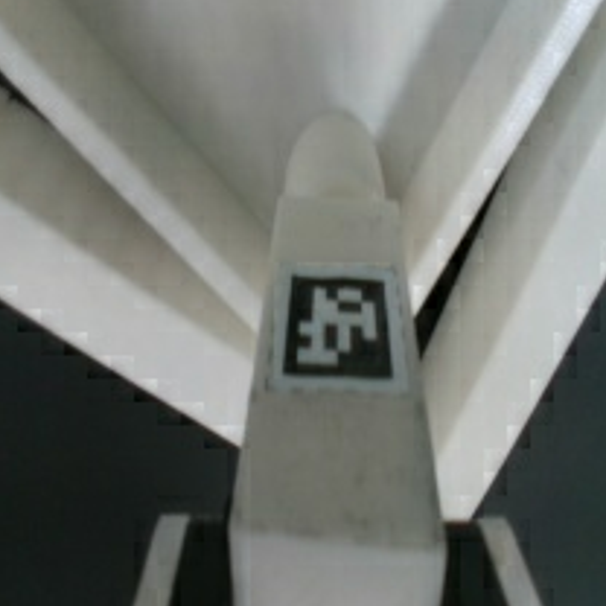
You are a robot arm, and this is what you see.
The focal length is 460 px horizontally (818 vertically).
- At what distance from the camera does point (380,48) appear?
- 0.140 meters.
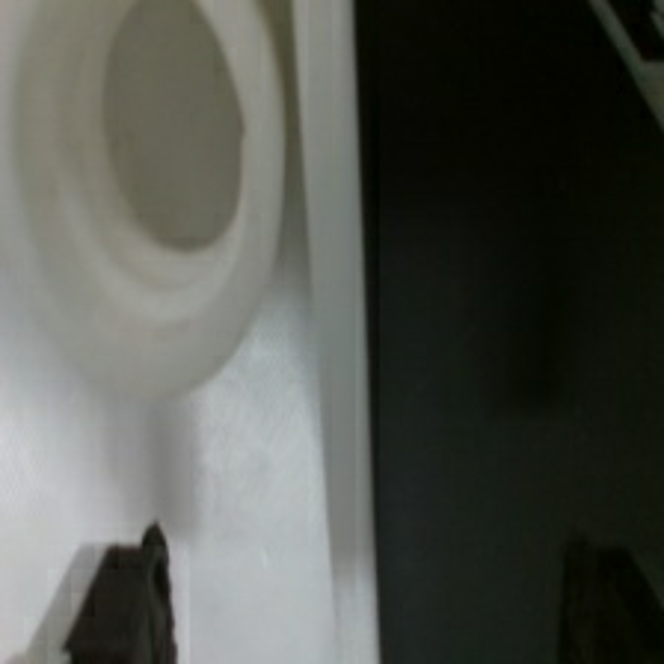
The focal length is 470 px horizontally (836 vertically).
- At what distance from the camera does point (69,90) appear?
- 0.076 meters.
